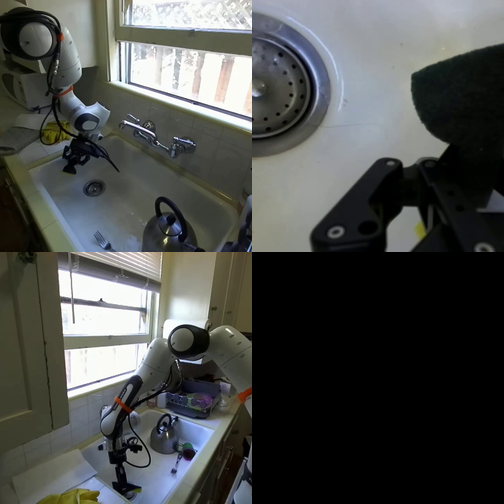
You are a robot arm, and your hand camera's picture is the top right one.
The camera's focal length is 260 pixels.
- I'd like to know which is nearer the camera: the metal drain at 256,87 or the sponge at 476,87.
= sponge
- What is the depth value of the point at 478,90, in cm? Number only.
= 10.5
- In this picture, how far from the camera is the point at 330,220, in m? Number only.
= 0.091
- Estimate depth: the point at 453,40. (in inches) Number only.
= 10.2
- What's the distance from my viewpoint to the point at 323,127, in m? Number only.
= 0.244
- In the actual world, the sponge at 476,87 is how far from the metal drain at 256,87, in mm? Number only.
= 183
